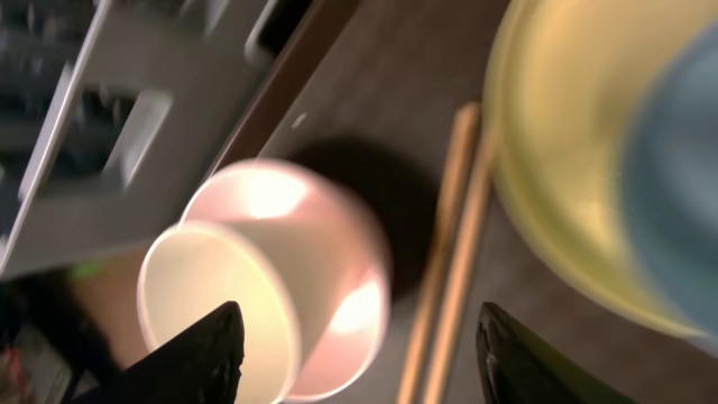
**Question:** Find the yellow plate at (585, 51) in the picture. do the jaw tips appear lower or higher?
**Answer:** lower

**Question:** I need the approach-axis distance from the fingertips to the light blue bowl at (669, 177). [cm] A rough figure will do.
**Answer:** about 7 centimeters

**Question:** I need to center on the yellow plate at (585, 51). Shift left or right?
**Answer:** right

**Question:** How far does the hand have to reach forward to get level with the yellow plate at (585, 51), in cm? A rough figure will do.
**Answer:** about 10 centimeters

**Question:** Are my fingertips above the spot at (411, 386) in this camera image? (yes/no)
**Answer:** yes

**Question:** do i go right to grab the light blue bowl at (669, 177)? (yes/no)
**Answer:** yes

